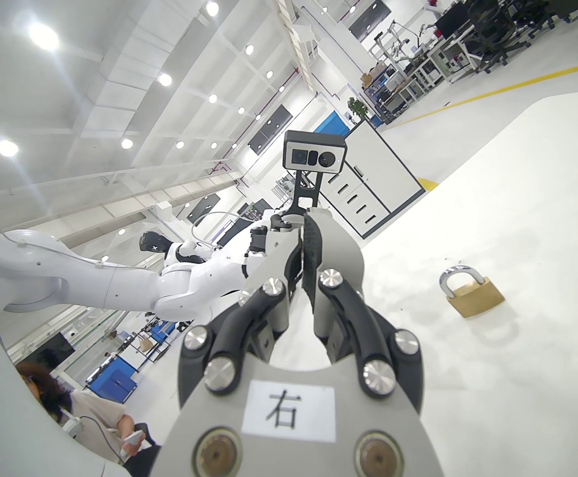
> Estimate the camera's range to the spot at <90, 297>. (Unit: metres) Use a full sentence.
The depth of the spot at <90, 297> is 0.40 m.
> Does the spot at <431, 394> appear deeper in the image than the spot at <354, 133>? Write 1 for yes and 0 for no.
0
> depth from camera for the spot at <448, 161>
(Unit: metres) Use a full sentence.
Measured from the camera, the spot at <448, 161> is 2.17 m away.
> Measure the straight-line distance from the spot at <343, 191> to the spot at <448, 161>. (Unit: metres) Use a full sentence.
The distance from the spot at <343, 191> to the spot at <448, 161> is 1.14 m.
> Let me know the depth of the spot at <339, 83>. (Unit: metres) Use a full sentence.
Seen from the camera, the spot at <339, 83> lies at a depth of 6.14 m.
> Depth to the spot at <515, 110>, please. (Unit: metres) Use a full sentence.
Seen from the camera, the spot at <515, 110> lies at a depth of 1.80 m.
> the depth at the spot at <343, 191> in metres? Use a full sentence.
The distance from the camera to the spot at <343, 191> is 2.17 m.
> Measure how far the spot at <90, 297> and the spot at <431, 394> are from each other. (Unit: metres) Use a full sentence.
A straight line from the spot at <90, 297> to the spot at <431, 394> would be 0.58 m long.
